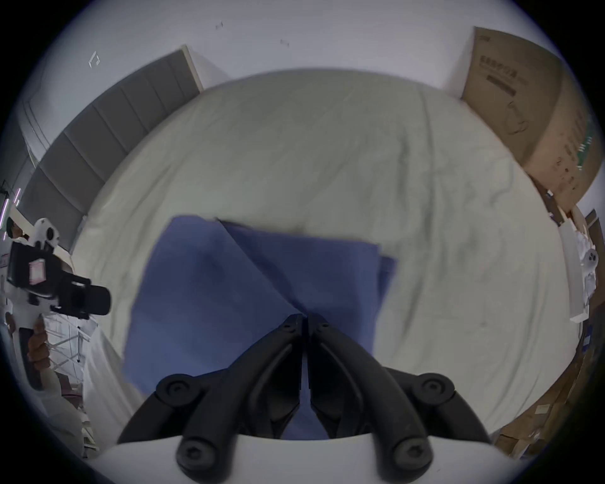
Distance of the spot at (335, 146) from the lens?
24.0 cm.

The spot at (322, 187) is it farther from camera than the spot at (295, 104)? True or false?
False.

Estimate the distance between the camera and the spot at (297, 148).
24.7 cm.

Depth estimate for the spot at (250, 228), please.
18.8 cm.

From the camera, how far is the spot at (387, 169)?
21.1 cm.

